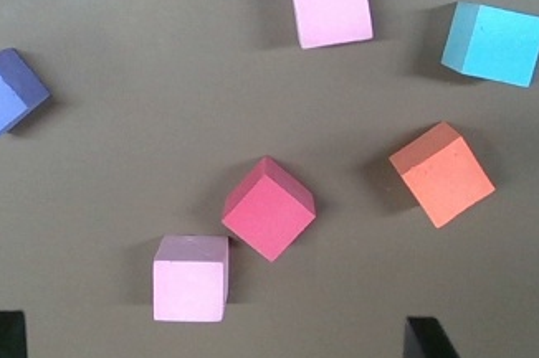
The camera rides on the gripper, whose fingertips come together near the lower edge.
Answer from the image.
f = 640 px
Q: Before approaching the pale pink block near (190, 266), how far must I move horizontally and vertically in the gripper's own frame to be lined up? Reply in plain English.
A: The in-plane displacement from the gripper axis to the pale pink block near (190, 266) amounts to 5.0 cm to the left and 11.7 cm down.
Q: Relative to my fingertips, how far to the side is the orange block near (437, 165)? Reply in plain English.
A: Around 16.6 cm to the right.
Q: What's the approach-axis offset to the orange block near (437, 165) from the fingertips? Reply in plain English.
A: Around 39.0 cm to go.
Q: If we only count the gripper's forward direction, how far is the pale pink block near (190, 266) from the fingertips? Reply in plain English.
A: The pale pink block near (190, 266) is 40.5 cm ahead.
